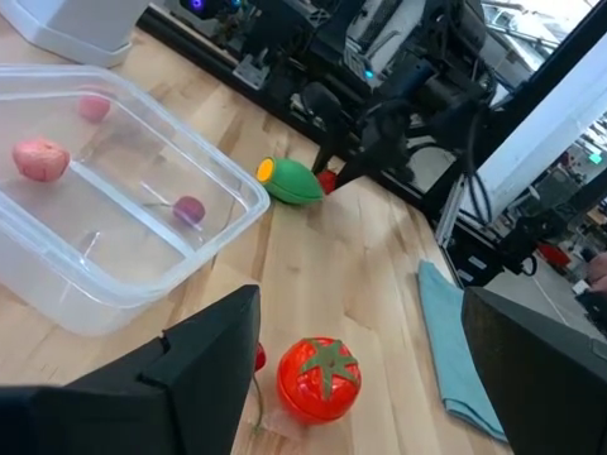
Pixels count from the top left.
viewer distance to point (5, 121): 0.26m
estimated depth of point (396, 305): 0.47m
farther object (point (555, 125) | point (146, 233)): point (555, 125)
range to point (245, 263): 0.37m
shallower of point (104, 257) and point (187, 32): point (104, 257)
distance point (5, 121) to point (146, 233): 0.11m
